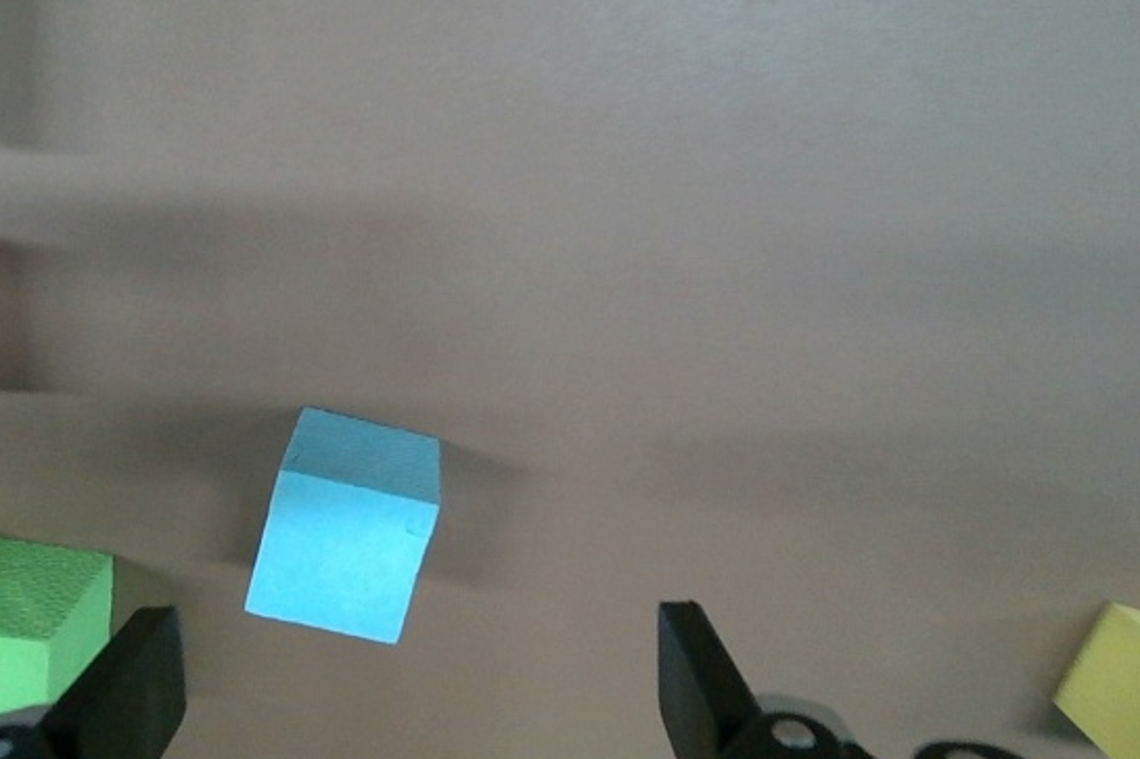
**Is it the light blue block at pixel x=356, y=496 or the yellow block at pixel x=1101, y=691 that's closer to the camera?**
The light blue block.

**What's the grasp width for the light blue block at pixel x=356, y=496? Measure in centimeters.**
5.8 cm.

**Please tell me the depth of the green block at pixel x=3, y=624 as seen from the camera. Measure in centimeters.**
30.5 cm.

